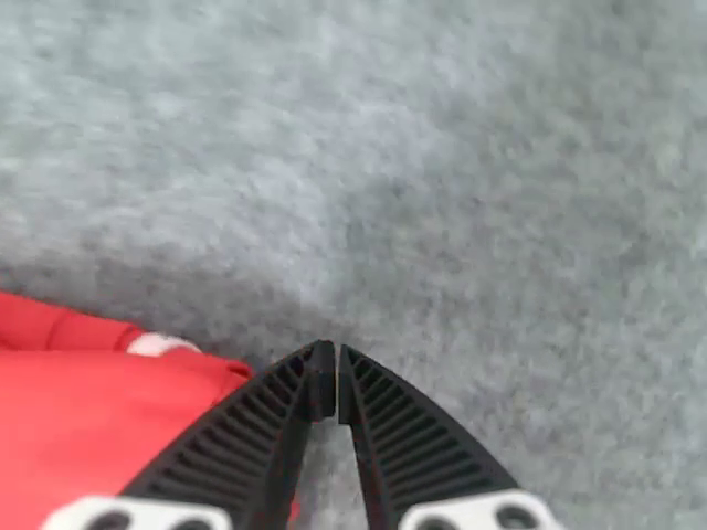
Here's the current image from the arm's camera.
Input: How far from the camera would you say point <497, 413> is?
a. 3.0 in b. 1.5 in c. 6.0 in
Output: c.
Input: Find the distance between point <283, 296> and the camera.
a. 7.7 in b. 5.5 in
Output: b.
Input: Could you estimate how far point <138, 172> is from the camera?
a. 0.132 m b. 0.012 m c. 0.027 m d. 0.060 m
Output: a.
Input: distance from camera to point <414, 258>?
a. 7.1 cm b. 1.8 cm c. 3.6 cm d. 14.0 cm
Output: d.
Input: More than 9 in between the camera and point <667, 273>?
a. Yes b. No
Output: b.
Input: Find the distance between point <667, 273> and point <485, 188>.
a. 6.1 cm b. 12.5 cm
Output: a.
